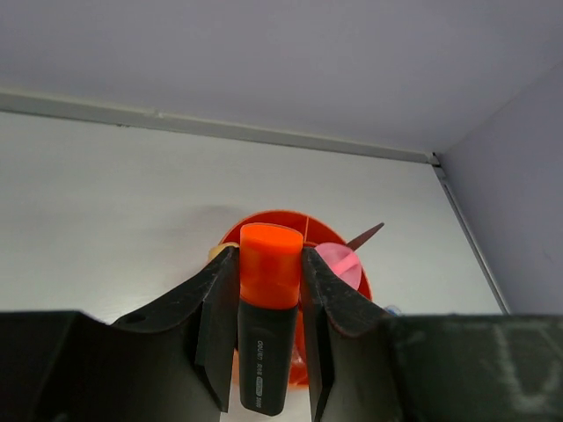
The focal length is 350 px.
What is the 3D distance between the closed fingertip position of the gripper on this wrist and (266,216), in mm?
159

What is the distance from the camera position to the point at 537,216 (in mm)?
541

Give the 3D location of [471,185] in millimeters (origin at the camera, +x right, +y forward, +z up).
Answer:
(352, 640, 56)

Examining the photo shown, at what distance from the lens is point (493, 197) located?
23.73 inches

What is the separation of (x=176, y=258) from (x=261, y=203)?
0.129m

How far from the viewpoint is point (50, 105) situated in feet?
1.233

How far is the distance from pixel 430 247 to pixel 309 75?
1.024 ft

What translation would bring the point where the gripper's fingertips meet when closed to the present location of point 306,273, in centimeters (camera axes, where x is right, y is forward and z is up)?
(1.3, -3.9, -0.2)

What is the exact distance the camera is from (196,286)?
0.321 feet

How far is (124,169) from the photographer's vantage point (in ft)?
1.214

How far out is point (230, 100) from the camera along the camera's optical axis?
45.9 centimetres

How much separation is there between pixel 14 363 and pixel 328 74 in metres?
0.477

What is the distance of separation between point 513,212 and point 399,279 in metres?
0.268

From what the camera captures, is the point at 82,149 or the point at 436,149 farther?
the point at 436,149

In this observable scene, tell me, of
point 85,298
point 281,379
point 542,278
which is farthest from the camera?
point 542,278

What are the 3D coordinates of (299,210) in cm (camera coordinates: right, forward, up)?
(2.0, 44.9, 0.7)

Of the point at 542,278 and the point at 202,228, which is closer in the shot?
the point at 202,228

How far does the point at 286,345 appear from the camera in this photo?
15.6cm

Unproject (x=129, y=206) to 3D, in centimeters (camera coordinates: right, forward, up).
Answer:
(-15.8, 35.2, 1.0)

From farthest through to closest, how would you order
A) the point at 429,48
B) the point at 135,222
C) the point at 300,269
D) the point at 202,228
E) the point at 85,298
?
the point at 429,48, the point at 202,228, the point at 135,222, the point at 85,298, the point at 300,269

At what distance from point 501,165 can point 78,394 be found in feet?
2.279

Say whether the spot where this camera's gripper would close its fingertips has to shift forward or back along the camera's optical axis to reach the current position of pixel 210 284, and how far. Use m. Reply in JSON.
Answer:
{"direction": "back", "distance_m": 0.051}

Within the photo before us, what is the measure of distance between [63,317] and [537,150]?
2.214ft

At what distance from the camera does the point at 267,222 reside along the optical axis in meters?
0.311

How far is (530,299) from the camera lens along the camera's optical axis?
547mm

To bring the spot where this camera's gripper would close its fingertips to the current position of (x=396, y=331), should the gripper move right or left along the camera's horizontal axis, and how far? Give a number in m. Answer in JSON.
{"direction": "right", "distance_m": 0.017}

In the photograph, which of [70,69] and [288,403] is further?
[70,69]
